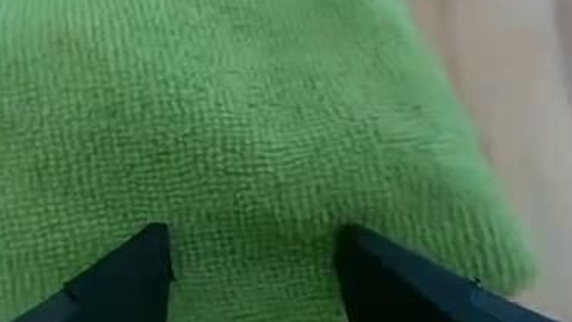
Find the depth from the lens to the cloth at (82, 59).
11.8 cm
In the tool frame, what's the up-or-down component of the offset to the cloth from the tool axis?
up by 3.8 cm
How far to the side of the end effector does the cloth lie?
left by 4.1 cm
